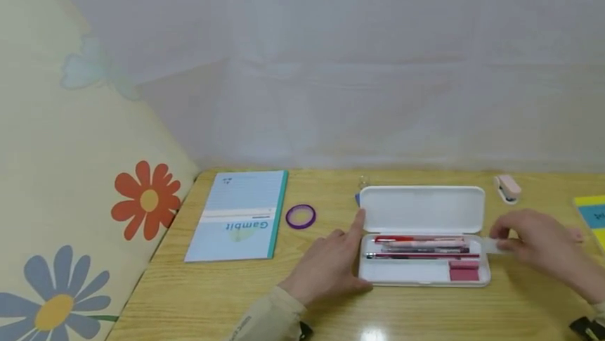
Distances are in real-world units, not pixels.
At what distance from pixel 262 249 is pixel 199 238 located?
11.8 cm

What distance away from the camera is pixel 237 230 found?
2.098 feet

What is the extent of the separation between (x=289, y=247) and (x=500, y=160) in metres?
0.430

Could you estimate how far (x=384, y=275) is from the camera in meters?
0.525

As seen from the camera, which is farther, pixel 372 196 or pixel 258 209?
pixel 258 209

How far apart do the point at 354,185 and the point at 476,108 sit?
0.278m

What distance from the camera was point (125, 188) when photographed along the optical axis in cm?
59.8

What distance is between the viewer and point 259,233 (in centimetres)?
62.8

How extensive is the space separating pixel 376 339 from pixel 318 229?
0.706ft

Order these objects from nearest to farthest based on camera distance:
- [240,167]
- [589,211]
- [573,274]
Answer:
[573,274] < [589,211] < [240,167]

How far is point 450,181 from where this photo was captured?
0.652 meters

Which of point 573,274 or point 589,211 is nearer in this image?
point 573,274

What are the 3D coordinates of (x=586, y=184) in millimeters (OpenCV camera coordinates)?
(530, 31, 556)

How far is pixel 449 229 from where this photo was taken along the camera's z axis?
54.7cm

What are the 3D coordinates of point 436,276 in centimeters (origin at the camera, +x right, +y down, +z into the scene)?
(20.8, 18.3, 50.9)

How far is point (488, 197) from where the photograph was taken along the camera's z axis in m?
0.606

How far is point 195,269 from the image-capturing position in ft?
2.005

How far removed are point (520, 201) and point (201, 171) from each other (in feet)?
2.058

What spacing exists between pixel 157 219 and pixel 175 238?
49mm

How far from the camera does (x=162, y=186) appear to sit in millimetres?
671

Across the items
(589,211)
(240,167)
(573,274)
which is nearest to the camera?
(573,274)

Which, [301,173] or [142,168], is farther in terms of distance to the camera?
[301,173]

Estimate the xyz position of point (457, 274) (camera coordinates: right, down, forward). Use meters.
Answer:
(0.239, 0.179, 0.504)
